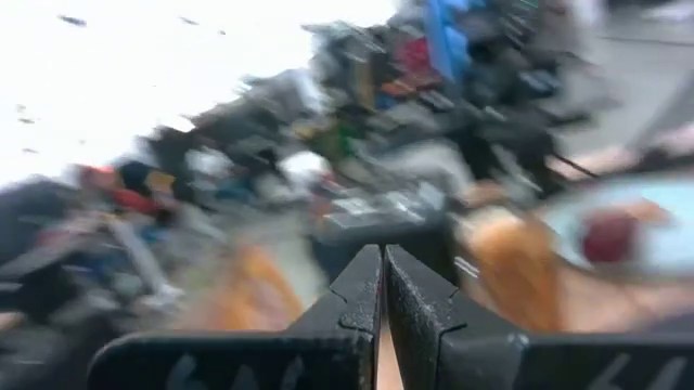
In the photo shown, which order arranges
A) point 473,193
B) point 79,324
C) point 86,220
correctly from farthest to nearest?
point 86,220
point 79,324
point 473,193

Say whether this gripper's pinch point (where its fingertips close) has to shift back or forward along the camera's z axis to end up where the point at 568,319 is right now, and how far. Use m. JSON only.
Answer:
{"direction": "forward", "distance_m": 0.326}

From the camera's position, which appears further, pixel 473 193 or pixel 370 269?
pixel 473 193

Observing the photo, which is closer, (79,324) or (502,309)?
(502,309)

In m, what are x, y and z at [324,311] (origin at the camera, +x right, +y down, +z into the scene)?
(-0.005, 0.021, 0.065)

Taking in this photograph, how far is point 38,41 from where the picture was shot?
11.025ft

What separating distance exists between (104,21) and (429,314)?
452.0cm

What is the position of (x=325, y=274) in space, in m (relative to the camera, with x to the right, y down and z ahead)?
(-0.038, 0.120, 0.552)

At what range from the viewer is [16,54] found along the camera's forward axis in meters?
3.349

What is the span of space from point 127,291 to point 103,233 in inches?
21.16

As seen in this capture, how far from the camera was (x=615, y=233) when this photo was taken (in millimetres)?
468

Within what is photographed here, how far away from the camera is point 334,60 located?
1253 mm

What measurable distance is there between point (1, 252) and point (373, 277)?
10.852ft

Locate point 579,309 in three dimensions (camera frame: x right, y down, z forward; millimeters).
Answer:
(291, 141, 441)

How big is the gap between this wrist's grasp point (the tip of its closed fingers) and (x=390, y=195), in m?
0.504

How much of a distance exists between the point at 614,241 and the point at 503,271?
240mm

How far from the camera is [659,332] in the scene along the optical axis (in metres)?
0.374

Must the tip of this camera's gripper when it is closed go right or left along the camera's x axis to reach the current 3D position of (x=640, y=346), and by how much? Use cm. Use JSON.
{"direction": "right", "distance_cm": 1.9}

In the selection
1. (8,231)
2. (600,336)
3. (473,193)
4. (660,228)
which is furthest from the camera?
(8,231)

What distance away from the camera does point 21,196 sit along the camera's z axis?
2.516 m

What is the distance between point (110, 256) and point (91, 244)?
16.8 cm

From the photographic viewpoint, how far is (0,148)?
11.129 ft

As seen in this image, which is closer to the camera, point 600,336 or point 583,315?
point 600,336

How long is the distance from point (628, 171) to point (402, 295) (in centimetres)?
78.3

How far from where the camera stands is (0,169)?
3.406 m

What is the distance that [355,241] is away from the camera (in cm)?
51.2

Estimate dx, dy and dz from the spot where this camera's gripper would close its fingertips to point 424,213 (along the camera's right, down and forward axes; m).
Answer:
(0.094, 0.003, 0.381)
